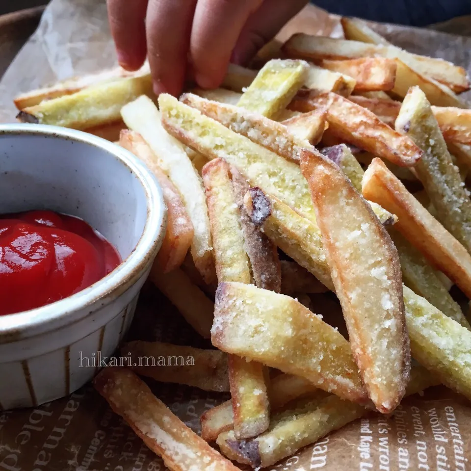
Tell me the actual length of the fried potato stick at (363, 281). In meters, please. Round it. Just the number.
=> 0.06
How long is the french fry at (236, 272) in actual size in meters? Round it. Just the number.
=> 0.07
